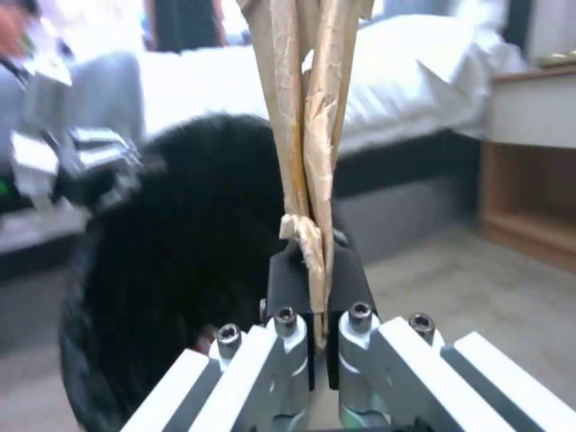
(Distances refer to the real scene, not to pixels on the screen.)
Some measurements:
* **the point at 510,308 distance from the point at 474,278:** 0.13 metres
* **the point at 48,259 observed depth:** 0.71 metres
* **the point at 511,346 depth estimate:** 0.65 metres
